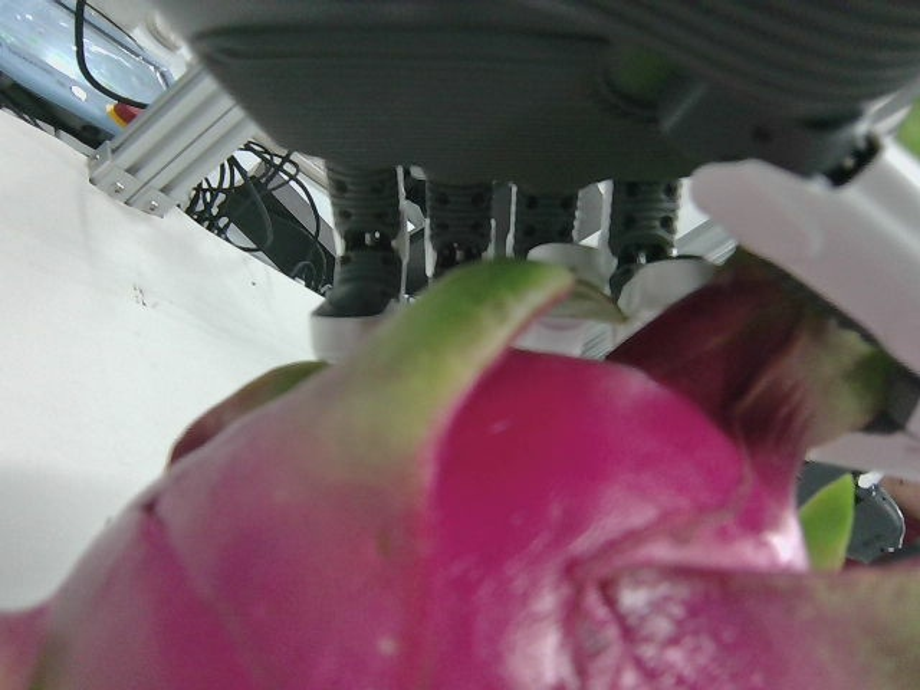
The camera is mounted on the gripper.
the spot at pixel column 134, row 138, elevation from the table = 4.7 centimeters.
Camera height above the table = 30.3 centimeters.
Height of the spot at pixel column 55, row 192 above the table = 0.0 centimeters.
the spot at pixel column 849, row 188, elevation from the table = 32.7 centimeters.
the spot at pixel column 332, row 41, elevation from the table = 29.0 centimeters.
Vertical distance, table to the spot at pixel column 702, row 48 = 32.0 centimeters.
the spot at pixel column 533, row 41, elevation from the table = 30.8 centimeters.
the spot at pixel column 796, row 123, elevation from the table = 32.5 centimeters.
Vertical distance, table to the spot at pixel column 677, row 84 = 31.8 centimeters.
